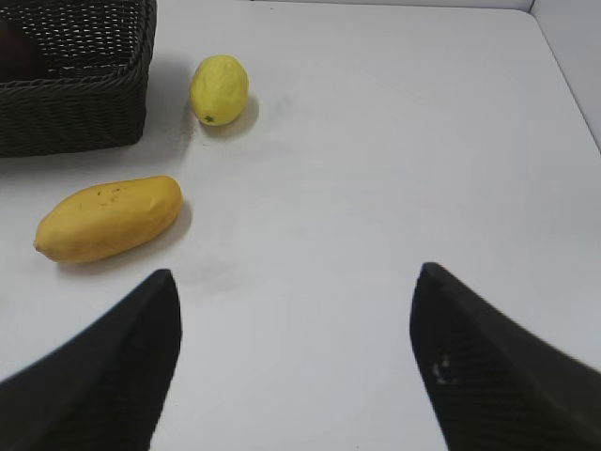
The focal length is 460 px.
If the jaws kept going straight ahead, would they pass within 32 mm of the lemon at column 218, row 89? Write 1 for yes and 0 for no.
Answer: 0
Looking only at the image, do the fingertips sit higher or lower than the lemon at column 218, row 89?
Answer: lower
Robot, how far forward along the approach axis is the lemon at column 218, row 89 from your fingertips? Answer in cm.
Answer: 37.3 cm
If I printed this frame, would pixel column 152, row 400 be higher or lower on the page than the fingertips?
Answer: lower
